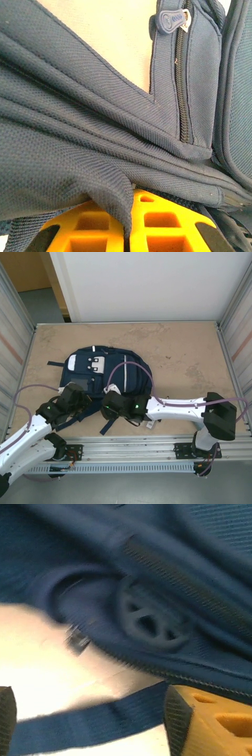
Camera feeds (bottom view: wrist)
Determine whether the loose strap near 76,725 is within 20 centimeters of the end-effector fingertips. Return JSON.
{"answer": true}
